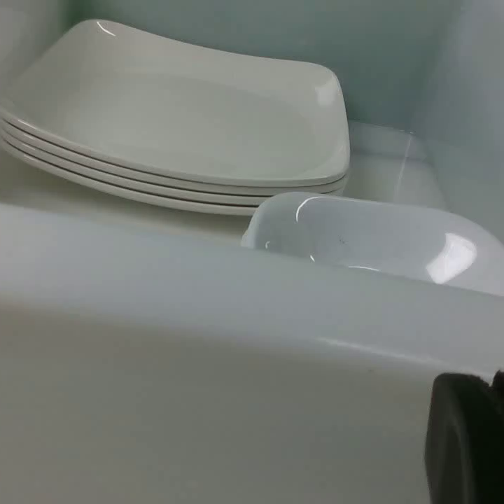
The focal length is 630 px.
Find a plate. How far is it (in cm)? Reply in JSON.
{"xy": [176, 109], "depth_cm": 46.8}
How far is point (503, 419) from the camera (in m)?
0.094
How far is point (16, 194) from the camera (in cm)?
40.5
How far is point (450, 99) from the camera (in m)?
0.505
